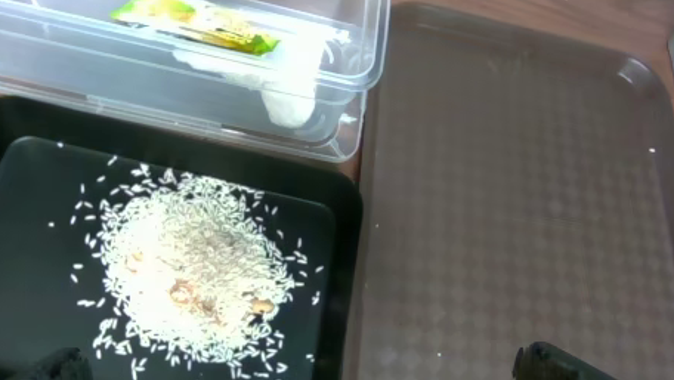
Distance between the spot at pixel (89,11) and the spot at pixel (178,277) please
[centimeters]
24.5 centimeters
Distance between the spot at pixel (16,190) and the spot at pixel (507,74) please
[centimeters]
42.8 centimeters
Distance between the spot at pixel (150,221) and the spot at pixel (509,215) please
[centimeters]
28.4 centimeters
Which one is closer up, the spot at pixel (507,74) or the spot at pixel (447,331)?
The spot at pixel (447,331)
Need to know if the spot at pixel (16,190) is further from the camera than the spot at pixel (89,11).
Nope
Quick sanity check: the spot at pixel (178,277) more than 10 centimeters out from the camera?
Yep
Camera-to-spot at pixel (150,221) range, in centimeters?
33.2 centimeters
